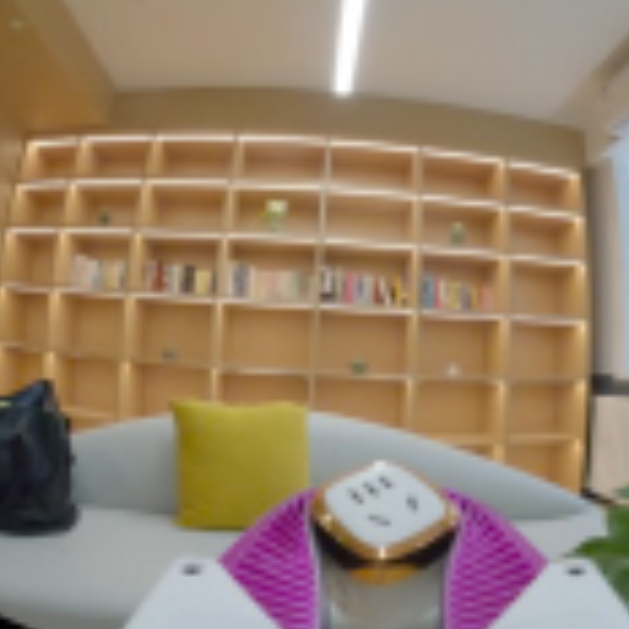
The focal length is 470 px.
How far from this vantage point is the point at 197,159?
9.173 feet

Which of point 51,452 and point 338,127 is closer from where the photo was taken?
point 51,452

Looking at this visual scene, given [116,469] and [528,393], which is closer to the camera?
[116,469]

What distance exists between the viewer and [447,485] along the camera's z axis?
4.284ft

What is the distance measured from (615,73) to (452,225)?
1.415m

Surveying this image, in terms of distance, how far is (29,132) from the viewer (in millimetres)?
2593

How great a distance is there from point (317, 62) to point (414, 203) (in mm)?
1008

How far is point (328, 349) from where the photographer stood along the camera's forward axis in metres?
2.749

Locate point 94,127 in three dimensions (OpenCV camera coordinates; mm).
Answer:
(-1454, -1171, 2641)

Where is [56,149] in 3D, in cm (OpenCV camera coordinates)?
(-177.2, -107.5, 269.2)

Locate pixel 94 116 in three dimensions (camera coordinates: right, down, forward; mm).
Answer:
(-1398, -1189, 2512)

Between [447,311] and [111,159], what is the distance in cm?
235.4

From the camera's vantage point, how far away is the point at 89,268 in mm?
2759

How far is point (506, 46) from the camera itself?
204.7cm

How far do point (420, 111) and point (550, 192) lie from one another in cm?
105.7

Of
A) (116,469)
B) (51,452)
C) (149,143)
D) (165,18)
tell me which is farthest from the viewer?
(149,143)

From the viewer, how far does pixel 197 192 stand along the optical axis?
2.751 meters

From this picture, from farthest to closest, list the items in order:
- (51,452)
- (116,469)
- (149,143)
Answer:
(149,143), (116,469), (51,452)

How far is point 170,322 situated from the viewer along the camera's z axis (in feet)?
9.170

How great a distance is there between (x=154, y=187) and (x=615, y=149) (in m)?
2.801

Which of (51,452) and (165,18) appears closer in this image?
(51,452)

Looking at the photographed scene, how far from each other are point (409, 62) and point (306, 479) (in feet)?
7.224

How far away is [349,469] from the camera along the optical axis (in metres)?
1.328
